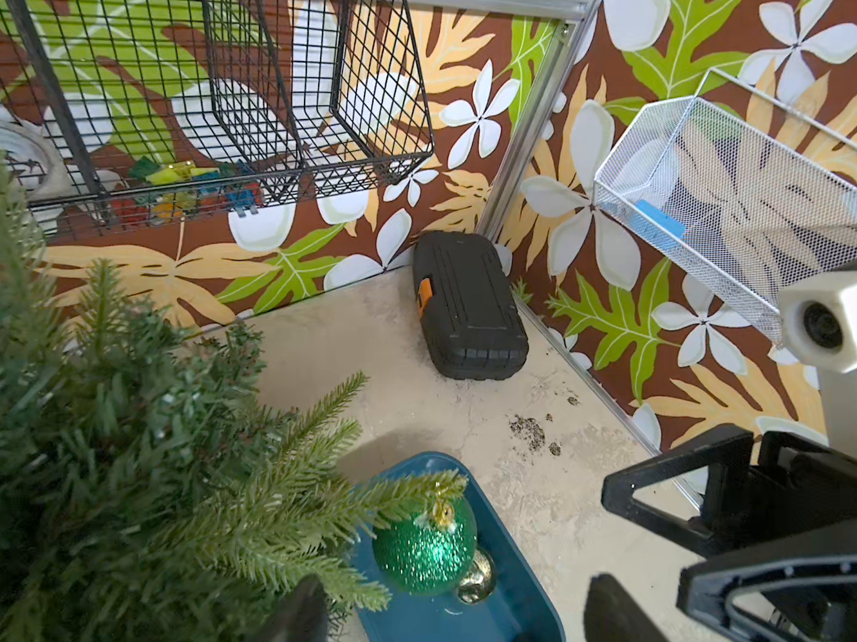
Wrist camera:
Estimate the camera's range to the green bauble at pixel (424, 549).
A: 14 inches
B: 25 inches
C: 8 inches
D: 42 inches
C
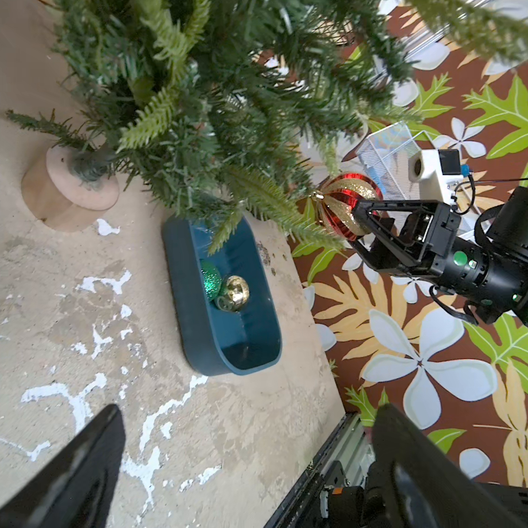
Estimate the camera's range to the green ornament at pixel (210, 272).
A: 35 inches
B: 8 inches
C: 16 inches
D: 3 inches
C
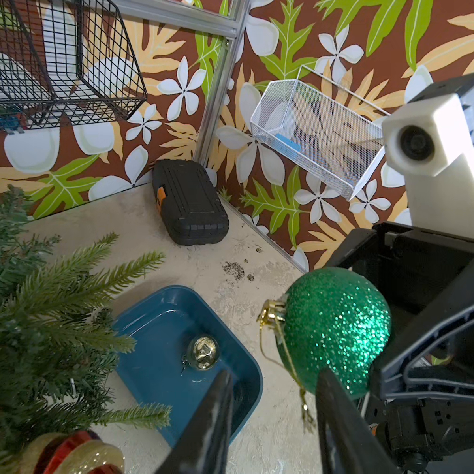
Estimate the camera's range to the green bauble at pixel (336, 307). Give it in inches. A rough figure will do.
4 inches
